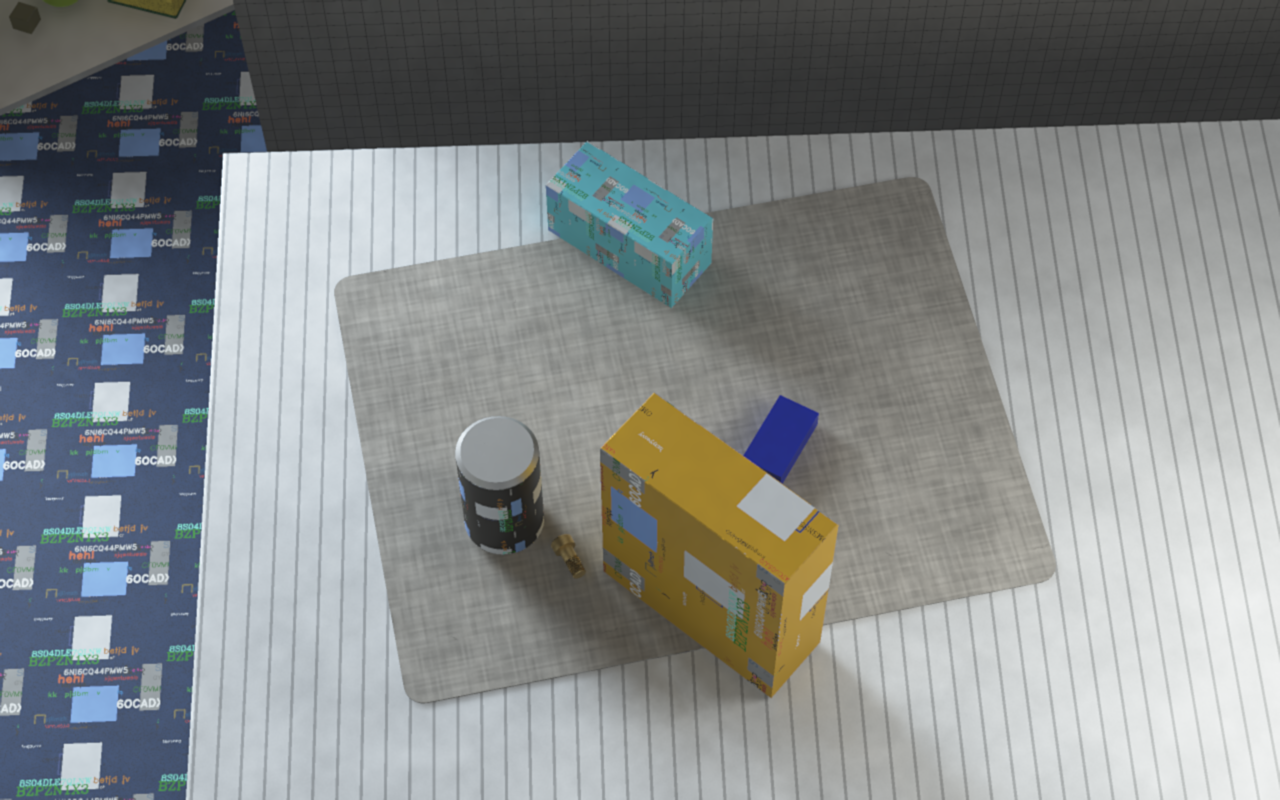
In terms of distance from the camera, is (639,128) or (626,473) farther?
(639,128)

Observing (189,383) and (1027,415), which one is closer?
(1027,415)

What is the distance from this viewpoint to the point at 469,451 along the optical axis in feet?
6.200

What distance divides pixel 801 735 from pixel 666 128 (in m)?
0.866

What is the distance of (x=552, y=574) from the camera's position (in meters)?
1.971

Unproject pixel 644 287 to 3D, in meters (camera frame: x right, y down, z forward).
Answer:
(0.004, -0.098, 2.104)

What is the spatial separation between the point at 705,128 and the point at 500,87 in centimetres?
23.0

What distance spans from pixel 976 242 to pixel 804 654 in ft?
1.446

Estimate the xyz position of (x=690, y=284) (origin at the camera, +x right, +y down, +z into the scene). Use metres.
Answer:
(0.044, -0.101, 2.108)

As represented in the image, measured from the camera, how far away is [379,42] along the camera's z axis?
7.927ft

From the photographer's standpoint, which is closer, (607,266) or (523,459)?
(523,459)

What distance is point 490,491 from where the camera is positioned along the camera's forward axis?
188.1 cm

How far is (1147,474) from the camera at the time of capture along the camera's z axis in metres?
2.020

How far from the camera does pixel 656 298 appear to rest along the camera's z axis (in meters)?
2.105

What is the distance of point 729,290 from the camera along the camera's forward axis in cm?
211.1

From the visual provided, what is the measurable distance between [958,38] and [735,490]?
2.758 ft

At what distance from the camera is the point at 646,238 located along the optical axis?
80.82 inches

